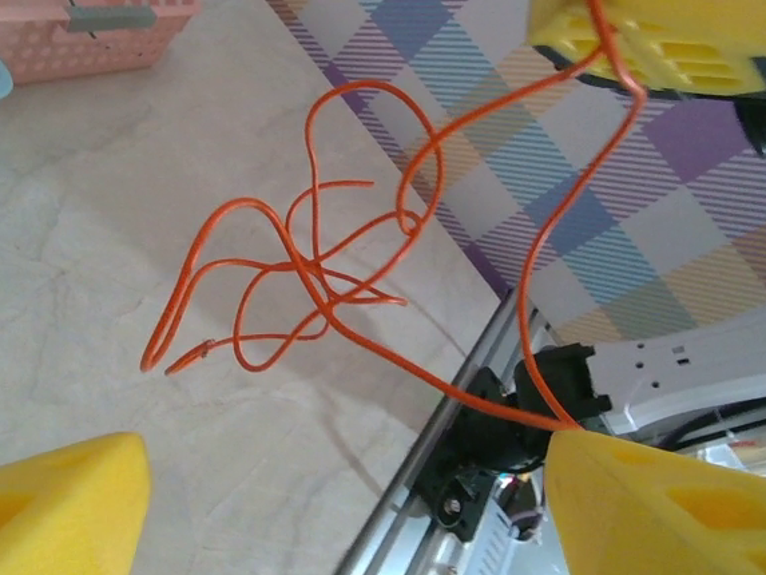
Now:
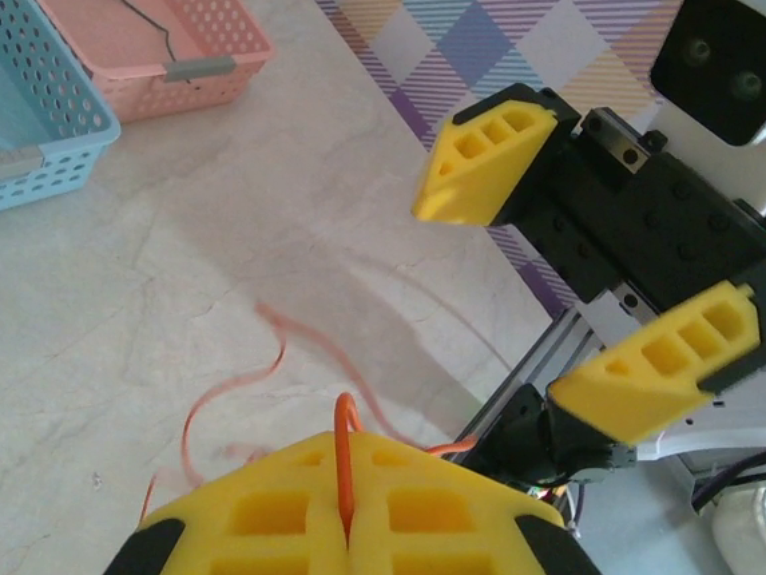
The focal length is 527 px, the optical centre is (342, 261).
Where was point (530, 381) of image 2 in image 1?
[486, 365]
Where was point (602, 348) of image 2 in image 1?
[547, 326]
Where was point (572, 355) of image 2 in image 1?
[521, 335]
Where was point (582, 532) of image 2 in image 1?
[547, 516]
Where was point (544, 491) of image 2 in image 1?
[510, 478]
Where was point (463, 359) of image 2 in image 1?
[420, 345]
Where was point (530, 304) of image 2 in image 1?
[478, 284]
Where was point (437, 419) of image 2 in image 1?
[401, 412]
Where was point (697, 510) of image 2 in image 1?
hidden
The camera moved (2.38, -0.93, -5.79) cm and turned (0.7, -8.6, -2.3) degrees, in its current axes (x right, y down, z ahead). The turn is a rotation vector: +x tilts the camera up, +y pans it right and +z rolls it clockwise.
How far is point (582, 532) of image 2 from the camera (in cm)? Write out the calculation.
In image 1: (547, 516)
Lens distortion: small
With the camera's turn undone = (547, 516) rotated by (-0.7, 8.6, 2.3) degrees = (634, 553)
Disparity in x = 634 − 582 = 52 px
Pixels from centre = 634 − 342 = 292 px
Depth = (focal length × move right − pixels from centre × move ahead) ÷ disparity = (527 × 2.38 − 292 × (-5.79)) ÷ 52 = (1254.26 − (-1690.68)) ÷ 52 = 2944.94 ÷ 52 = 56.6 cm
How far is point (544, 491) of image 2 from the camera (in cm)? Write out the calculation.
In image 1: (510, 478)
Lens distortion: small
With the camera's turn undone = (510, 478) rotated by (-0.7, 8.6, 2.3) degrees = (594, 508)
Disparity in x = 594 − 544 = 50 px
Pixels from centre = 594 − 342 = 252 px
Depth = (focal length × move right − pixels from centre × move ahead) ÷ disparity = (527 × 2.38 − 252 × (-5.79)) ÷ 50 = (1254.26 − (-1459.08)) ÷ 50 = 2713.34 ÷ 50 = 54.3 cm
